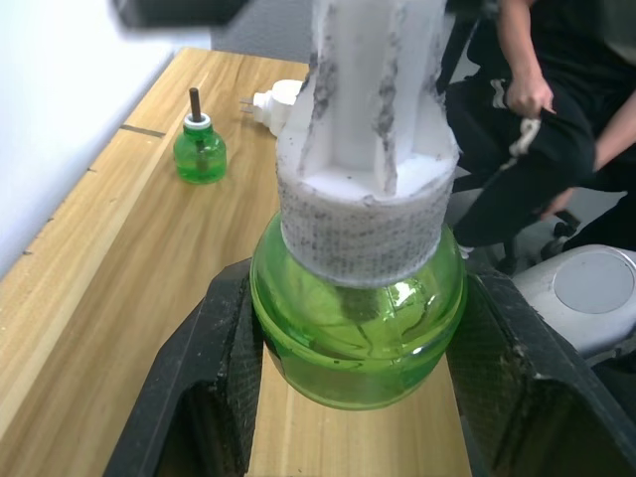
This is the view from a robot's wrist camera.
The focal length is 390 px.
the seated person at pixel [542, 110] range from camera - 87 centimetres.
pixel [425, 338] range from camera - 7 centimetres.
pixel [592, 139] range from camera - 88 centimetres.
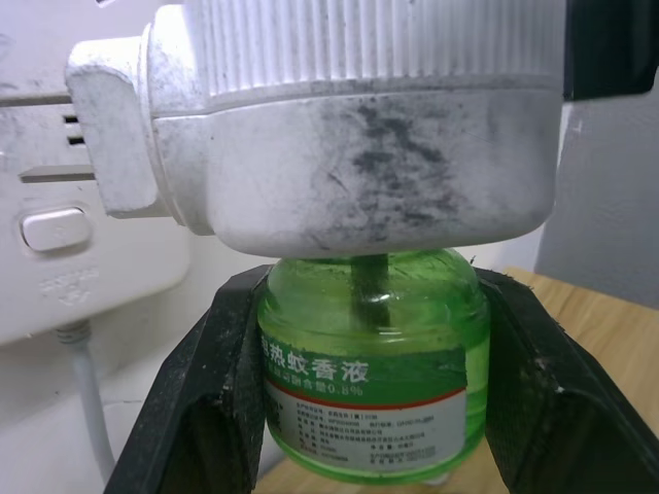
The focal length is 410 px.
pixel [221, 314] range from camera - 7 centimetres.
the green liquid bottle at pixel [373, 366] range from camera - 6 centimetres.
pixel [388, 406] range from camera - 6 centimetres.
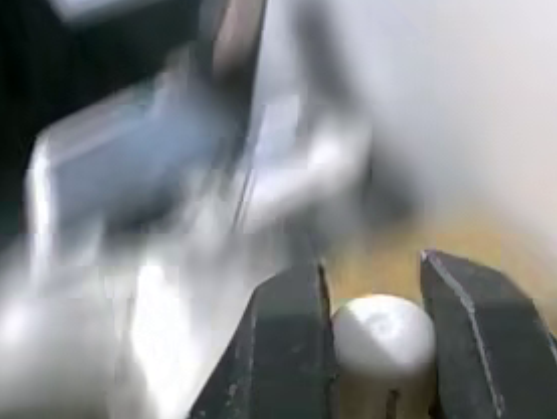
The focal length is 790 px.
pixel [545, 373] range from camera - 7 centimetres.
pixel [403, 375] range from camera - 8 centimetres.
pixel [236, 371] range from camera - 8 centimetres.
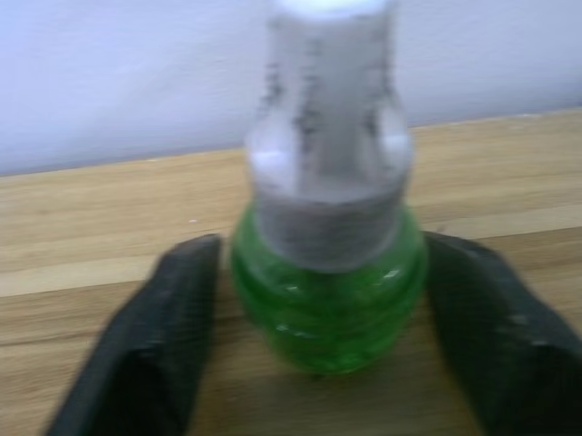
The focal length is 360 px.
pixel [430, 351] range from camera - 8 centimetres.
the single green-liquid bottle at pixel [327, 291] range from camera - 7 centimetres.
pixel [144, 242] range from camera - 11 centimetres.
